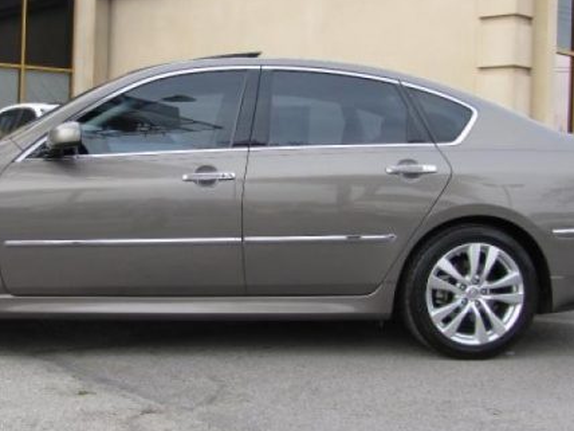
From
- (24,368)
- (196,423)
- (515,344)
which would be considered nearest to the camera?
(196,423)

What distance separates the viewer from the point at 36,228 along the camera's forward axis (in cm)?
496

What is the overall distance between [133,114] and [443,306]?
2.05 metres

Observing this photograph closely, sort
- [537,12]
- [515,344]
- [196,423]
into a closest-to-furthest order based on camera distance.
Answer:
[196,423], [515,344], [537,12]

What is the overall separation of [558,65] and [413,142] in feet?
29.3

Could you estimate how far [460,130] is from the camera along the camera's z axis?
18.0 feet

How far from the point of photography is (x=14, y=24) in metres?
16.8

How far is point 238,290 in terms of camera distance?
17.0 ft

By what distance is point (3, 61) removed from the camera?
54.9ft

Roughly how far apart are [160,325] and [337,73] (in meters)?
2.00

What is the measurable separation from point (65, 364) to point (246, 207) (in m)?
1.30

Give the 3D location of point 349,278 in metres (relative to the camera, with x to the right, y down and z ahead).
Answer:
(0.34, 0.35, 5.27)

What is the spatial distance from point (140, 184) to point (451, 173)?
1.74 meters

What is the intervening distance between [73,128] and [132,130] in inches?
15.9

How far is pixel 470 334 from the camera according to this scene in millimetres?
5422

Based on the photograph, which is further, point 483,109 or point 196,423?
point 483,109

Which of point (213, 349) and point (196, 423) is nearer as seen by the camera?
point (196, 423)

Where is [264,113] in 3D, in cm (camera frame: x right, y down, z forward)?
(-13, -58, 533)

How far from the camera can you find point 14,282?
196 inches

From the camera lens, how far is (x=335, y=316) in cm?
527

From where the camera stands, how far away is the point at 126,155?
512 centimetres

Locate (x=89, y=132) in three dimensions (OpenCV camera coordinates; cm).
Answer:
(-111, -47, 518)
